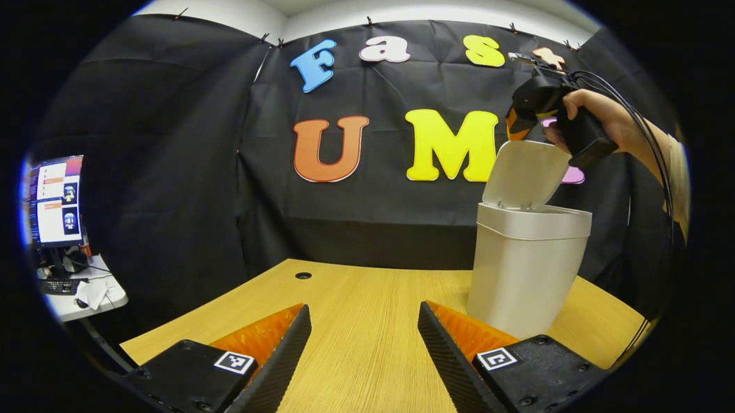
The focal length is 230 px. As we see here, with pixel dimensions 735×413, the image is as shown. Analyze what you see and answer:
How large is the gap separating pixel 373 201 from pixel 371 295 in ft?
1.160

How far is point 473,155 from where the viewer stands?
702mm

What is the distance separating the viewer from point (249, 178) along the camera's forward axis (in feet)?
2.666

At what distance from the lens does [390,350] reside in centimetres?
30.7

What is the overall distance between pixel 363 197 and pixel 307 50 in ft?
2.902

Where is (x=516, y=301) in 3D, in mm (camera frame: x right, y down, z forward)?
(240, 170, 271)

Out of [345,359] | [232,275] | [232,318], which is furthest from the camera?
[232,275]

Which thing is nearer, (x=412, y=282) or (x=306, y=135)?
(x=412, y=282)

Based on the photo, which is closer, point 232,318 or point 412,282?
point 232,318

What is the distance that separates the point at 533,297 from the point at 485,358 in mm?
315

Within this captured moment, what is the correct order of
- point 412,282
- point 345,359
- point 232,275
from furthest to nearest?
point 232,275, point 412,282, point 345,359

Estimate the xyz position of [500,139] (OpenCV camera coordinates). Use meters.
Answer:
(0.485, -0.283, 0.682)

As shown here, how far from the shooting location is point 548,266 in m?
0.251

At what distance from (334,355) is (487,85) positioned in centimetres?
108.0

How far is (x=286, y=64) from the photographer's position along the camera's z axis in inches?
32.02

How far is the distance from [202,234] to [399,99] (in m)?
0.938

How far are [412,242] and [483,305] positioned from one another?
1.325ft

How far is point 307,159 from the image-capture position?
2.583 feet

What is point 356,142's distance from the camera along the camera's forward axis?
30.43 inches

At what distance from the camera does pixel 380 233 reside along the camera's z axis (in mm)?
741

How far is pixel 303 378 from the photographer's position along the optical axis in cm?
22.5

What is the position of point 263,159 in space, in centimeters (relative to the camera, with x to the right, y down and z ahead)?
(-40.7, -21.4, 79.3)

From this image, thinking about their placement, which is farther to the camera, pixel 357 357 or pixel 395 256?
pixel 395 256
